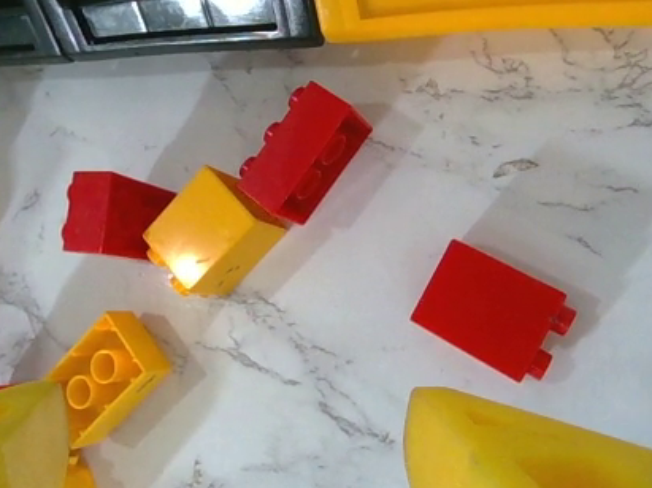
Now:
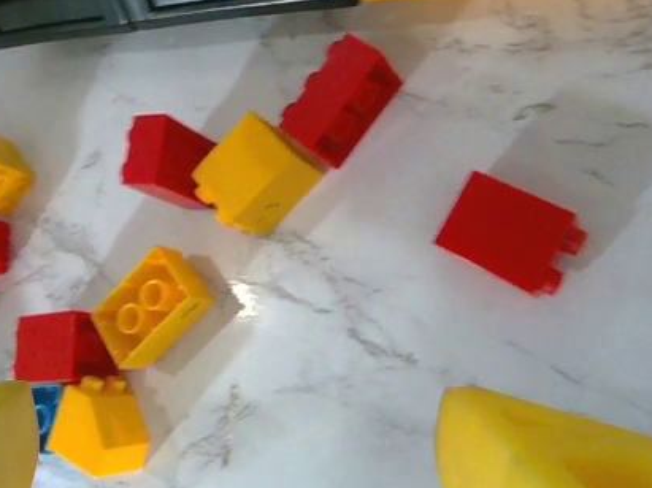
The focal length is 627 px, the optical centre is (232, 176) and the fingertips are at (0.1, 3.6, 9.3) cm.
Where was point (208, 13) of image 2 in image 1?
[153, 47]
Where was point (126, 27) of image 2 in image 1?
[61, 58]
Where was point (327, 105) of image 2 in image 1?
[290, 162]
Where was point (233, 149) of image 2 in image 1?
[188, 209]
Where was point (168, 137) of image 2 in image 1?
[115, 193]
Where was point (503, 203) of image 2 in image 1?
[484, 278]
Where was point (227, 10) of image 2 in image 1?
[174, 45]
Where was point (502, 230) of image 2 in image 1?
[485, 309]
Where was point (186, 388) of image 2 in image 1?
[145, 463]
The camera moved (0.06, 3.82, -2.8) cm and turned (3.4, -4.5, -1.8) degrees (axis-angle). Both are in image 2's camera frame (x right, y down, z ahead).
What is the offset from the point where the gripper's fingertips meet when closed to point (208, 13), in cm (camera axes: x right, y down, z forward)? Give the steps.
Match in image 1: (153, 47)
Lens distortion: small
Corrected for the turn = (153, 47) rotated by (-3.4, 4.5, 1.8) degrees = (207, 84)
Shift in y = 84 - 13 = 71 px
Pixels from centre = 84 - 176 = -92 px
Depth = (focal length * move down - pixels from centre * move ahead) / shift = (627 * 3.82 - (-92) * (-2.8)) / 71 = (2395.14 - 257.6) / 71 = 2137.54 / 71 = 30.1 cm
Right of the camera = (x - centre x) * depth / focal length = (208 - 232) * 30.1 / 627 = -1.2 cm
Down from the camera = (y - centre y) * depth / focal length = (13 - 176) * 30.1 / 627 = -7.8 cm
Offset = (right, down, depth) - fingertips = (-1.2, -7.8, 30.1) - (0.1, 3.6, 9.3) = (-1.3, -11.4, 20.8) cm
Would closing now pinch that exact spot? no
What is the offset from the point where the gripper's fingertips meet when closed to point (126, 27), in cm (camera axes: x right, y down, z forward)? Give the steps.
Match in image 1: (61, 58)
Lens distortion: small
Corrected for the turn = (61, 58) rotated by (-3.4, 4.5, 1.8) degrees = (117, 94)
Shift in y = 94 - 27 = 67 px
Pixels from centre = 94 - 176 = -82 px
Depth = (focal length * move down - pixels from centre * move ahead) / shift = (627 * 3.82 - (-82) * (-2.8)) / 67 = (2395.14 - 229.6) / 67 = 2165.54 / 67 = 32.3 cm
Right of the camera = (x - centre x) * depth / focal length = (126 - 232) * 32.3 / 627 = -5.5 cm
Down from the camera = (y - centre y) * depth / focal length = (27 - 176) * 32.3 / 627 = -7.7 cm
Offset = (right, down, depth) - fingertips = (-5.5, -7.7, 32.3) - (0.1, 3.6, 9.3) = (-5.6, -11.3, 23.0) cm
Would closing now pinch that exact spot? no
